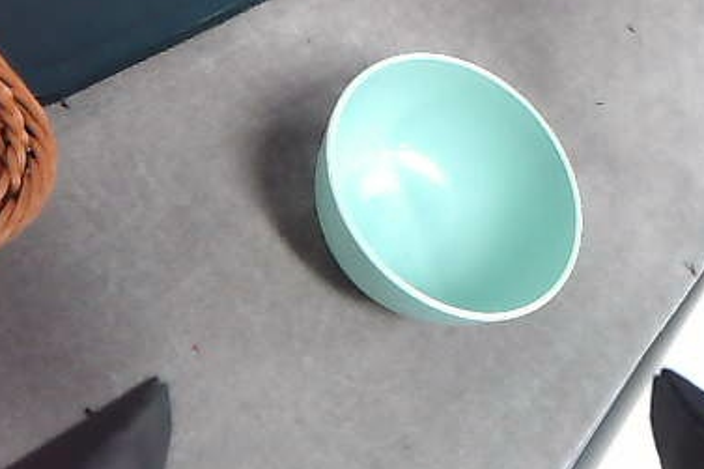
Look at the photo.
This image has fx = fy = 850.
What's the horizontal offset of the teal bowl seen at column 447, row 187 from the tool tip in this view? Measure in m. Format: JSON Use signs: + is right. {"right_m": 0.015}
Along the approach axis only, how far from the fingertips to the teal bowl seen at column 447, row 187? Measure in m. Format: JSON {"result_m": 0.278}
